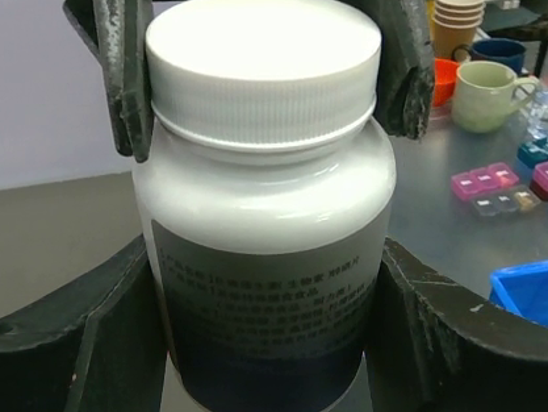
The range from the camera to the white bottle located at 264,194 is 8.1 cm.
Between point 147,177 and the cap located at 264,62, the distance is 3.0 cm.
Seen from the camera, point 476,58 lies at a depth of 89.3 cm.
Seen from the camera, the cap located at 264,62 lies at a depth of 7.2 cm.
